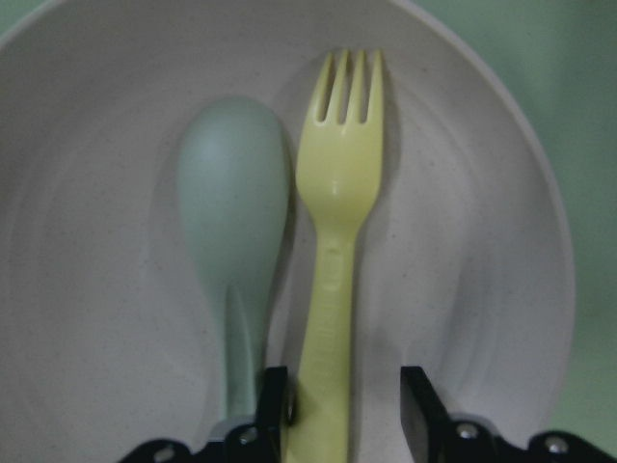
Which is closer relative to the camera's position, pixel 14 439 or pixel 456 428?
pixel 456 428

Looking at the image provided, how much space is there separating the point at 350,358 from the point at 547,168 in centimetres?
8.2

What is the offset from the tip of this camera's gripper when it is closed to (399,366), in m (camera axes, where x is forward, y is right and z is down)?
(-0.003, 0.019, -0.011)

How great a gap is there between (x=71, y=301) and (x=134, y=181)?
4.8 cm

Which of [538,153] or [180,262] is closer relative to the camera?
[538,153]

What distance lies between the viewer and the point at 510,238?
140 millimetres

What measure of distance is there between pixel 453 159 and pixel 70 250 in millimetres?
131

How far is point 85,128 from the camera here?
14.7 cm

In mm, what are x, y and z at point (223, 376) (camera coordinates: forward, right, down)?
(154, -30, 49)

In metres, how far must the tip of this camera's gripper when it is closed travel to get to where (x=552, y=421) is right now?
0.077

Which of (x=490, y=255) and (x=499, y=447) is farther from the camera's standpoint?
(x=490, y=255)

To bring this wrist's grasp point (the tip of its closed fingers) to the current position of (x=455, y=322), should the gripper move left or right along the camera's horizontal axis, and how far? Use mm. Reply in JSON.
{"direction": "right", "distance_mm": 38}

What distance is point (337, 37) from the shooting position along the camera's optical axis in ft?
0.444

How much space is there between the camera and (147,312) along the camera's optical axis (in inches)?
6.12

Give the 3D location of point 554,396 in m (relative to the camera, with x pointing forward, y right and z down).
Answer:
(0.132, 0.073, 0.049)

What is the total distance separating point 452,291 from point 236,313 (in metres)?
0.073

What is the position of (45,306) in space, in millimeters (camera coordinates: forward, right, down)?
(155, -92, 25)

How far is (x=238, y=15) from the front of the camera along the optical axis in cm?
13.5

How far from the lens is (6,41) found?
121 millimetres

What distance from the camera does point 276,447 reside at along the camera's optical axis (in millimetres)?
117

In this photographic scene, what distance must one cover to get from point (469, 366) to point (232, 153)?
10.6cm

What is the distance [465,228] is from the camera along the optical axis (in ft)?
0.489

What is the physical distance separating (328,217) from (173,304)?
2.46 inches

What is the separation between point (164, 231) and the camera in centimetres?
15.2
